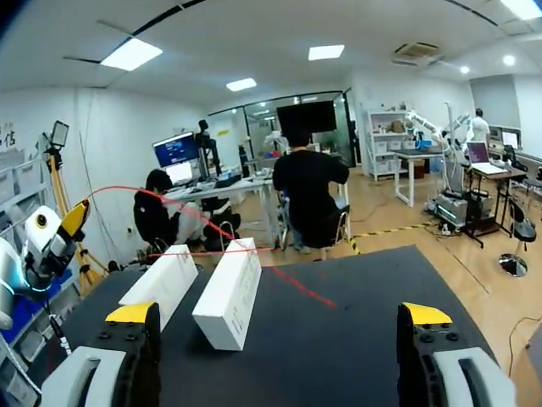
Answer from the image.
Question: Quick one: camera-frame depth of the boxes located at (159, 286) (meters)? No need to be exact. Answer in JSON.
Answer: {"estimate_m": 0.43}

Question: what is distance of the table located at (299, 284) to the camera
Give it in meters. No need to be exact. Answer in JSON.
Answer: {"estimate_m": 0.50}

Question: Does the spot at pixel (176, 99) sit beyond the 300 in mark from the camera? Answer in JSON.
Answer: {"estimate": false}

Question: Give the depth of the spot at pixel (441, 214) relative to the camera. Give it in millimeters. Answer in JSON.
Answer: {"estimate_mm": 1885}

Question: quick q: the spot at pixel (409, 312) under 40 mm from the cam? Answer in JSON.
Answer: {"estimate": false}

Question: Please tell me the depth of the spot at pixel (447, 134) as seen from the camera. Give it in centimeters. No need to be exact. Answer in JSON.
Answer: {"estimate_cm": 200}

